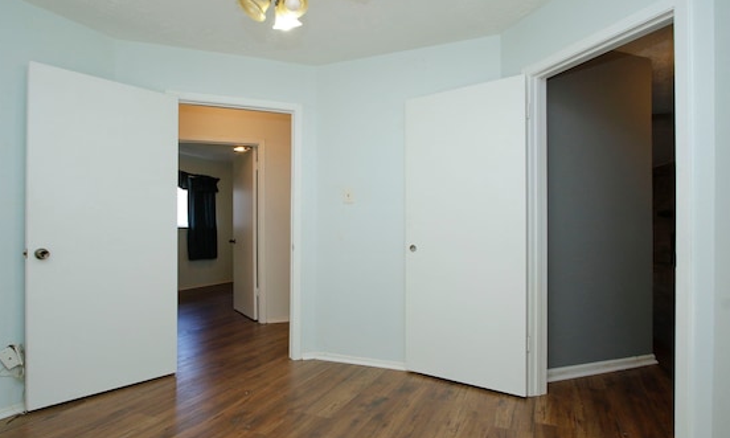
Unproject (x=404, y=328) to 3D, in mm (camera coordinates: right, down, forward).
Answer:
(284, 795, 2693)

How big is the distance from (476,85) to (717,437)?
2.02m

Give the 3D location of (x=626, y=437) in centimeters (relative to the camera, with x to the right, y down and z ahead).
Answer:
(128, 107, 180)

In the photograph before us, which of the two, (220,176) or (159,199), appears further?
(220,176)

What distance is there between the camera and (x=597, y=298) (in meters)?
2.59

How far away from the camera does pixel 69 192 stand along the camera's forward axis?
7.18ft

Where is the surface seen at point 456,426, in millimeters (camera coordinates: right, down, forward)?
(477, 1075, 1920)

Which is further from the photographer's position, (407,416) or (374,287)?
(374,287)

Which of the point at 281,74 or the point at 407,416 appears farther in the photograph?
the point at 281,74

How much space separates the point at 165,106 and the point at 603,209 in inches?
123

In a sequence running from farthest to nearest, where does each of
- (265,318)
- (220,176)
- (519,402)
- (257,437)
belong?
(220,176) → (265,318) → (519,402) → (257,437)

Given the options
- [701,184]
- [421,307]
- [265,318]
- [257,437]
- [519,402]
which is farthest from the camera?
[265,318]

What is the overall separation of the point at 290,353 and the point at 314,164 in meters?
1.50

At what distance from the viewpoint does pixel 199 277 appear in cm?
644

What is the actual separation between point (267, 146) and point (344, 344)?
2300 mm

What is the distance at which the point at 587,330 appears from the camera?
257cm

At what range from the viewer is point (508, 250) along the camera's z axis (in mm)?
2238

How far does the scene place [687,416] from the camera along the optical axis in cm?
145

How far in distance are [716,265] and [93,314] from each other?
3.11 m

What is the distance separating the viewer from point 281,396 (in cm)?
228

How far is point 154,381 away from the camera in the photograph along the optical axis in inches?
98.6

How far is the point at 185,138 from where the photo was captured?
3785mm

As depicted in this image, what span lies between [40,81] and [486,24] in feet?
8.54
